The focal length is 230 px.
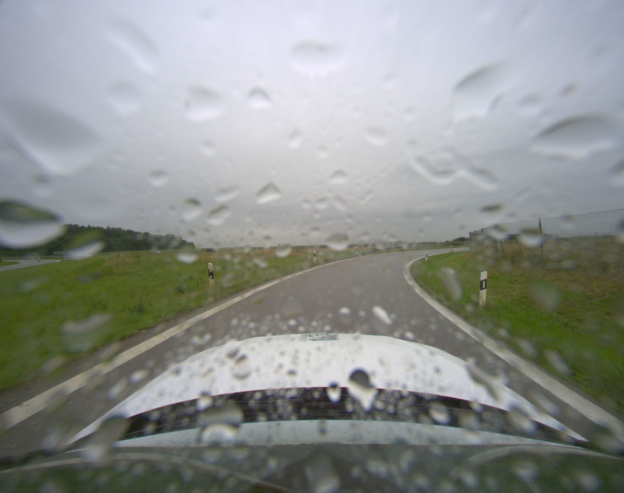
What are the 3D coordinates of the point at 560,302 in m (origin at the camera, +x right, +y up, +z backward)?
(5.83, -1.35, -5.58)

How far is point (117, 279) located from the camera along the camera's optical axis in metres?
9.11

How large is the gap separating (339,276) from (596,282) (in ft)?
26.2

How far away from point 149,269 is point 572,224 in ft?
58.3

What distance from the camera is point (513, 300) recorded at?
640 centimetres

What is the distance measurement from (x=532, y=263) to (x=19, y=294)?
57.1 ft

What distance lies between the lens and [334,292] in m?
7.38

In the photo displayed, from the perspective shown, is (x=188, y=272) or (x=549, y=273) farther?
(x=188, y=272)

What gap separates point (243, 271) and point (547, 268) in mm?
13139

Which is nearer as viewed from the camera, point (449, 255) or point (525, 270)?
point (525, 270)

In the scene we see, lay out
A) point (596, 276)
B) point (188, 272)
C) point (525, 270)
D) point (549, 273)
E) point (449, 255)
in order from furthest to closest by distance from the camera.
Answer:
point (449, 255) → point (188, 272) → point (525, 270) → point (549, 273) → point (596, 276)

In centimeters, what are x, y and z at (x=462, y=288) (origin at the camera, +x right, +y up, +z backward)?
(486, -143, -777)

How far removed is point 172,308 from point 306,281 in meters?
5.14

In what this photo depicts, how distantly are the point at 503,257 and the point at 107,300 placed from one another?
14.9m

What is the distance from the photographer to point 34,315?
5.38 metres

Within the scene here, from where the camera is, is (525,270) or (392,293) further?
(525,270)

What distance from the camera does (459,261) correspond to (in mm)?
15451

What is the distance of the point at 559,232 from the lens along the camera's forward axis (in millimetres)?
7573

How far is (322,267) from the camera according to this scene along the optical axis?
1463 centimetres

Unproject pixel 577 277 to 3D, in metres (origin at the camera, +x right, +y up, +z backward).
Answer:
(7.21, -0.89, -6.44)

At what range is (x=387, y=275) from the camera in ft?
37.7

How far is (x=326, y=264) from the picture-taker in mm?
16542

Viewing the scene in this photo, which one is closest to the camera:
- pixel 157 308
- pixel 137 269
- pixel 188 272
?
pixel 157 308
